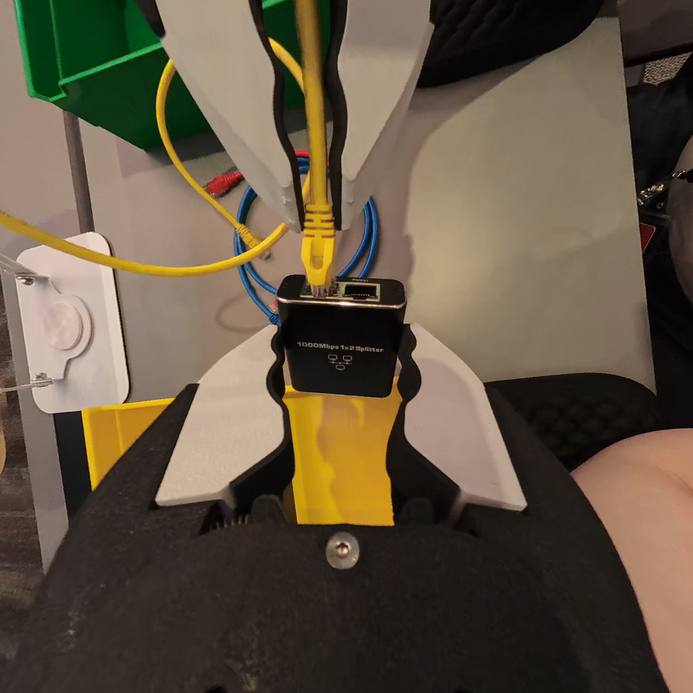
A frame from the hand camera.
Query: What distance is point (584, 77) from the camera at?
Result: approximately 25.0 cm
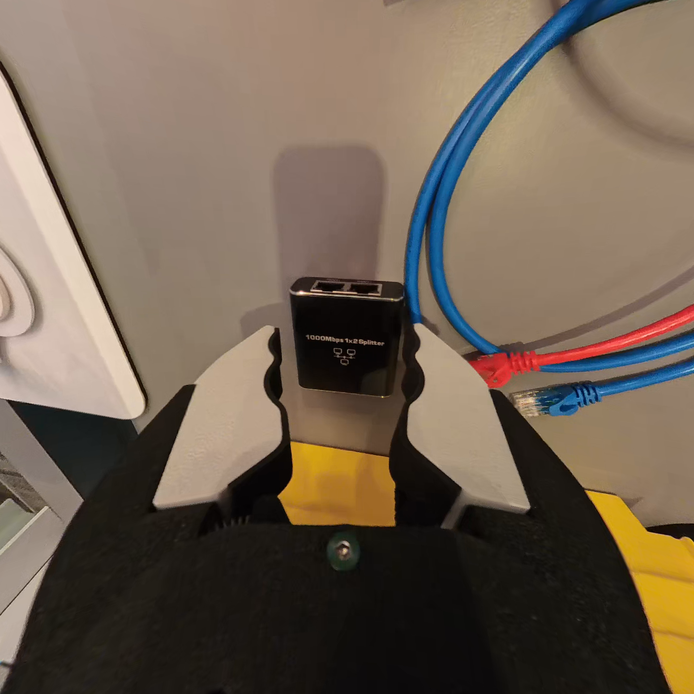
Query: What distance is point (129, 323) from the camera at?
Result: approximately 18.2 cm
